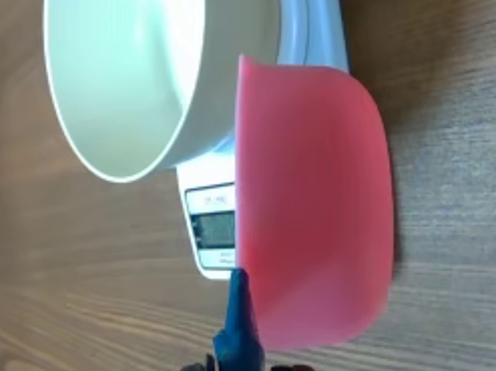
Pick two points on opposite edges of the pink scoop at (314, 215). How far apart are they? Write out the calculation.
Physical span ≈ 6.1 cm
Edge pixels: (311, 67), (317, 344)
Span in the image = √((317 − 311)² + (344 − 67)²) = 277 px
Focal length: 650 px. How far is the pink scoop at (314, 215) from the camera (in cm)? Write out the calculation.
Depth = focal length × physical span ÷ span in the image = 650 × 6.1 ÷ 277 = 14.3 cm
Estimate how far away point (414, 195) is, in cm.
32.2
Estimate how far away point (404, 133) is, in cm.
32.3
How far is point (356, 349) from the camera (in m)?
0.360
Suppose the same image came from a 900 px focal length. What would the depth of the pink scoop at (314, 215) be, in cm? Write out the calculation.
Depth = focal length × physical span ÷ span in the image = 900 × 6.1 ÷ 277 = 19.8 cm
